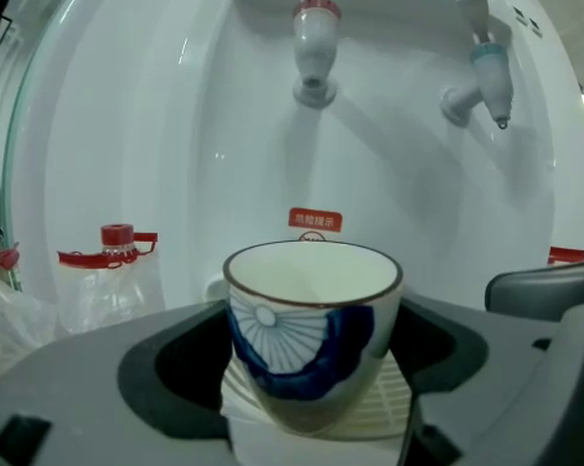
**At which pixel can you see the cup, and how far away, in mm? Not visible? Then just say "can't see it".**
(310,315), 72 millimeters

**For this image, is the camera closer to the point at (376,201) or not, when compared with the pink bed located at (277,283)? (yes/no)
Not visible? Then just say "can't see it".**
can't see it

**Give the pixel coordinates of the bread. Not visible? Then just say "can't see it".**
can't see it

